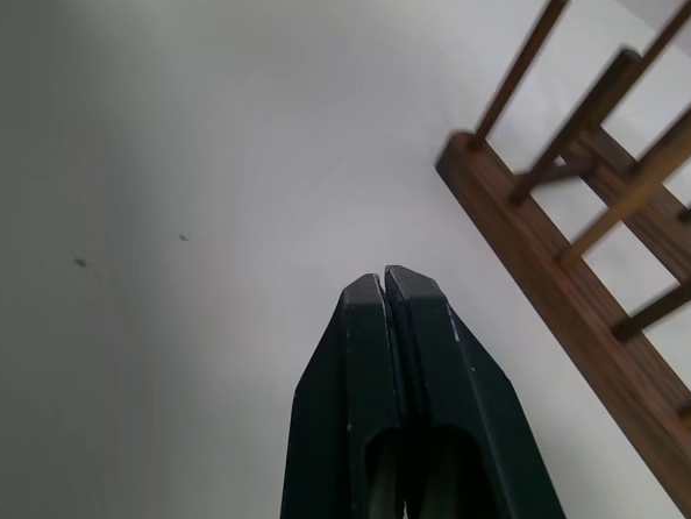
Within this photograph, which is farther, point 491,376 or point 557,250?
point 557,250

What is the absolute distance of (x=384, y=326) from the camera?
72mm

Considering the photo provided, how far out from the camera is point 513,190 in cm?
20.9

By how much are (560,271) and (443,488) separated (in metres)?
0.15

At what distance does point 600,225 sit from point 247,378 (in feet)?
0.47

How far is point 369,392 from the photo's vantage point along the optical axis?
62 mm

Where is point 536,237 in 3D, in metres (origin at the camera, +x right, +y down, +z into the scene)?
(0.084, -0.009, 0.202)

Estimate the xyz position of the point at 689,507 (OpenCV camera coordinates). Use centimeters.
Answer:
(12.5, 9.0, 16.6)

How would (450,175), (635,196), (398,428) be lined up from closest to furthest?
(398,428), (635,196), (450,175)

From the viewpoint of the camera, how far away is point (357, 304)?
3.03 inches

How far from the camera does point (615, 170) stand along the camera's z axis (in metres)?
0.25

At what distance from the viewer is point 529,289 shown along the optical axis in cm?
20.6

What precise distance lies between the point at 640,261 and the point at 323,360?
0.753 ft

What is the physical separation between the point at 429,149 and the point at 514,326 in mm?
108

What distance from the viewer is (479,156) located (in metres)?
0.23

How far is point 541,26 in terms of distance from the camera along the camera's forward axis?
0.19 metres

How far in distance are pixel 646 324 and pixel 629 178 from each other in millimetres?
118

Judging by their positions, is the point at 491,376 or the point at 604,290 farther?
the point at 604,290

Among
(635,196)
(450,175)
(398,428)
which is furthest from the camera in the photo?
(450,175)

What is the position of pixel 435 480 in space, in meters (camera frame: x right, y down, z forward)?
(0.012, 0.030, 0.062)

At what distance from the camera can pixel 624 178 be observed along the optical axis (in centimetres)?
25.0
